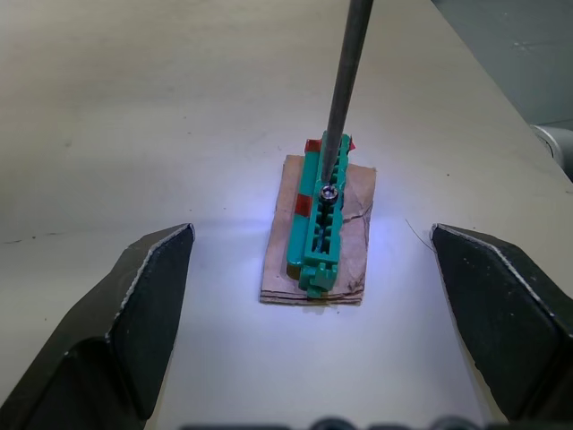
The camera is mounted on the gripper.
What distance separates the surface at (x=382, y=301) from the camera? 3.6in.
How much is the distance from the surface at (x=152, y=163) to the surface at (x=439, y=206)? 3.6in.
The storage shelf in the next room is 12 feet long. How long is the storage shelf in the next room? The storage shelf in the next room is 12 feet long.
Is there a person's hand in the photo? No, none is visible.
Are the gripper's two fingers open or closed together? Open, spread apart
How far away from the viewer does the surface at (x=210, y=93) sit? 5.4in.
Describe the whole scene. A green plastic part with red pieces sits on a piece of brown cardboard on a pale, worn surface. A thin metal rod reaches down to a screw in the green part. Two dark gripper fingers come in from the left and right edges.
